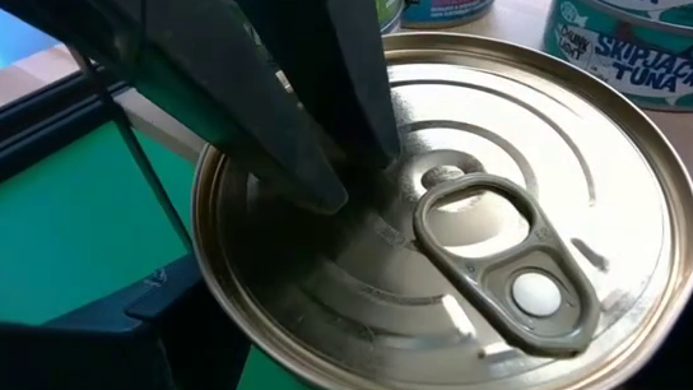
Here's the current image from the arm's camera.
Query: In 3D, how far are the fingertips from the gold-topped can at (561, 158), in inches?
Result: Approx. 1.6 inches.
